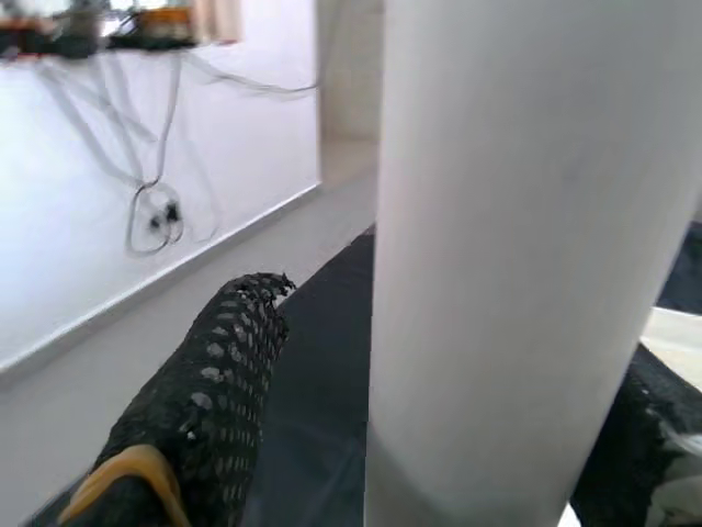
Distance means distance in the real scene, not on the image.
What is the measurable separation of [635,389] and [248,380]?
0.06 metres

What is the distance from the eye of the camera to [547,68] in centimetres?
4.1

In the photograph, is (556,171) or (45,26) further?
(45,26)

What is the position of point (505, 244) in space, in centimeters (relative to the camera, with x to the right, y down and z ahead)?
(1.6, -0.2, 4.7)

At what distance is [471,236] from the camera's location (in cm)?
4.8

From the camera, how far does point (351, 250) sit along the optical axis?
1.770ft

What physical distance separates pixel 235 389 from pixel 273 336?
0.064ft

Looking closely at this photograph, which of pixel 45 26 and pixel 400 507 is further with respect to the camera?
pixel 45 26

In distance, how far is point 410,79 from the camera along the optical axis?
4.6 cm

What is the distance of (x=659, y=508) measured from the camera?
0.05 m

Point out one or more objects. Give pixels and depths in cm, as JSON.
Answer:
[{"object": "leg", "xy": [516, 253], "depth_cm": 4.8}]

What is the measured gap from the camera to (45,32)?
0.94 m

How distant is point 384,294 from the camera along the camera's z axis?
0.06 metres

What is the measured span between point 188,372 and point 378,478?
0.110 ft

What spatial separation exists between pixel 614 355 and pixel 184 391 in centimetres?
5.5

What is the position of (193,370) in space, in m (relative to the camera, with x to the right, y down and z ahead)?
(-0.023, 0.016, 0.063)

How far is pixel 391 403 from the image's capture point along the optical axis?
62mm
